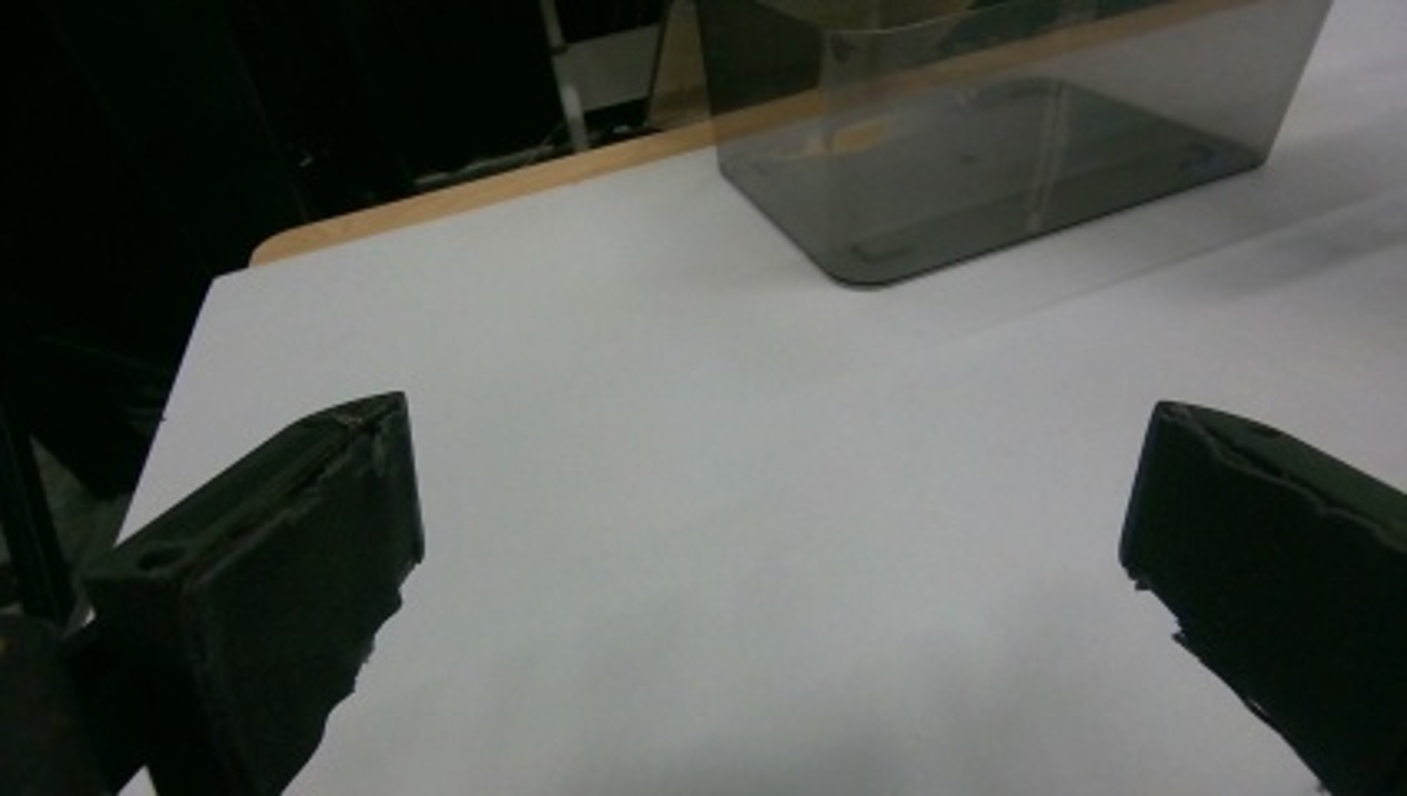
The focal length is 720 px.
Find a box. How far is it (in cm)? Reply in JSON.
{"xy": [940, 124], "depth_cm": 25.8}
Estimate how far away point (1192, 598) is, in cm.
8.0
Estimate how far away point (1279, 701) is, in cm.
7.1
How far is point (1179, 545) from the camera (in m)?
0.081
